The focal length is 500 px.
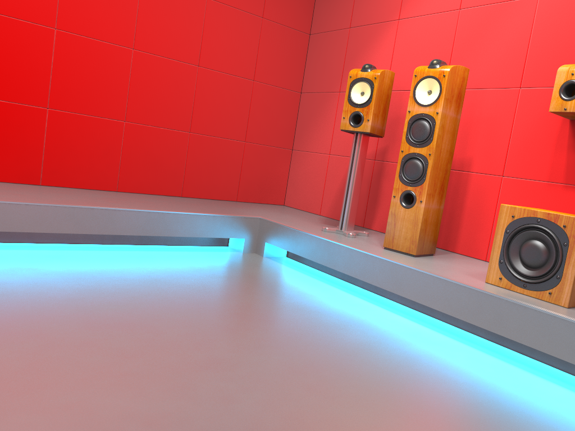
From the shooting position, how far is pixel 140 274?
244 centimetres

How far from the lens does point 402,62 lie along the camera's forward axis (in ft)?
11.4

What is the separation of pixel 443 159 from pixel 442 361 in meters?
1.19

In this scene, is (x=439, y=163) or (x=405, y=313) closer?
(x=405, y=313)

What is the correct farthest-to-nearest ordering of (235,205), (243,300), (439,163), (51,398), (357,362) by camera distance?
(235,205), (439,163), (243,300), (357,362), (51,398)

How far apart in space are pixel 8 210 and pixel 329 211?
2299 millimetres

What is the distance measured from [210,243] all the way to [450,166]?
5.35 ft

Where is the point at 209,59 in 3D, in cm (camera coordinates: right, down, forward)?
(-59, -119, 379)

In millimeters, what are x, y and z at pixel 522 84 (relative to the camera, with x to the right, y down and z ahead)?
(1312, -732, 2780)

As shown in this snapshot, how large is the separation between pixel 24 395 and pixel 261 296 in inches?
50.0

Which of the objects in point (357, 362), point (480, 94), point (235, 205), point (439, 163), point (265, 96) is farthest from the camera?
point (265, 96)

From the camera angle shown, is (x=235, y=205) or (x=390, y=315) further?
(x=235, y=205)

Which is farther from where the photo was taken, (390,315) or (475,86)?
(475,86)

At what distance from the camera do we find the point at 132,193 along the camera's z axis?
3621 mm

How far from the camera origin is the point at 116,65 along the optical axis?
134 inches

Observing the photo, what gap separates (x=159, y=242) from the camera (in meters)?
3.17

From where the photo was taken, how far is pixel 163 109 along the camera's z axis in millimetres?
3649

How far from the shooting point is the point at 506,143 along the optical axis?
2835mm

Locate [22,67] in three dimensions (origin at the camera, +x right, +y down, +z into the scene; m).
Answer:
(-1.64, -0.91, 3.07)

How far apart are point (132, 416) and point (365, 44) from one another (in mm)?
3272

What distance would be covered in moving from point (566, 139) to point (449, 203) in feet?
2.49

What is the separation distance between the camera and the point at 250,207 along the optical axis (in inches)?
153

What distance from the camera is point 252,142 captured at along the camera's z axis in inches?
163
